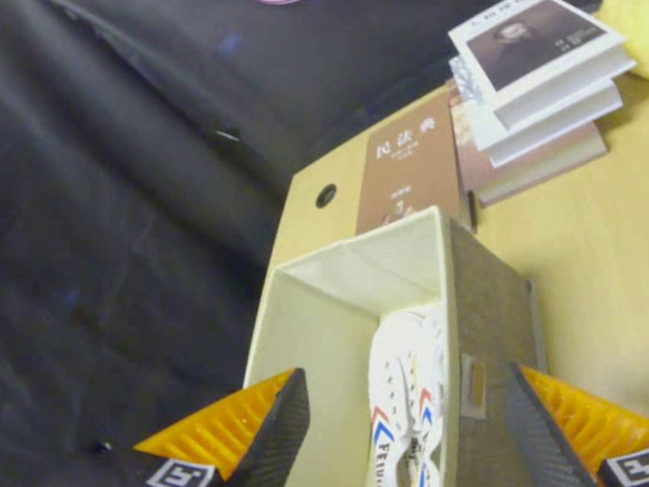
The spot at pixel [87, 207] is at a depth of 0.761 metres.
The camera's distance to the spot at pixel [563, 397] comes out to 0.102 metres.
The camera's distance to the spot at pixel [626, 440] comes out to 0.069 metres.
